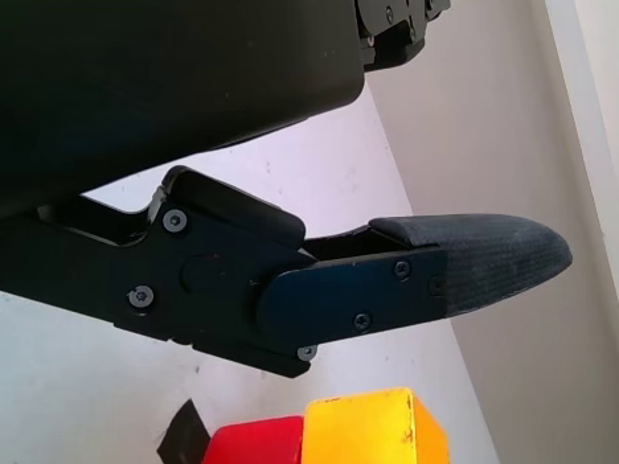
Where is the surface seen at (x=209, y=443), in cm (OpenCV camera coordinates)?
(-4.1, 8.7, 21.6)

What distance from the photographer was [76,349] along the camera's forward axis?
0.177 m

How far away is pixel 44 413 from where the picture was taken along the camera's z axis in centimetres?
16.4

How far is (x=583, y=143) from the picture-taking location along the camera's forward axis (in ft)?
1.262

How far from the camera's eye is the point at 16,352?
6.31 inches

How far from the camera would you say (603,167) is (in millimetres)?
384

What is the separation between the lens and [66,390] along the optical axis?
17.1cm

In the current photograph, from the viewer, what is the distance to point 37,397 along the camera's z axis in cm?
16.3

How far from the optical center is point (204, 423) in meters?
0.217

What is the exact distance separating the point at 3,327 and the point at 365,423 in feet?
0.408

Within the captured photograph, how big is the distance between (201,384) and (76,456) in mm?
61

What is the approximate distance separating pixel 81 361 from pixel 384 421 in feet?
0.352

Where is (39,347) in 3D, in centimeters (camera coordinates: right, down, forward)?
(-8.6, 3.6, 16.6)

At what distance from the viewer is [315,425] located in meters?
0.199

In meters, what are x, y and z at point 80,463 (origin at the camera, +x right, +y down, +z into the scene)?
(-0.074, 0.074, 0.170)
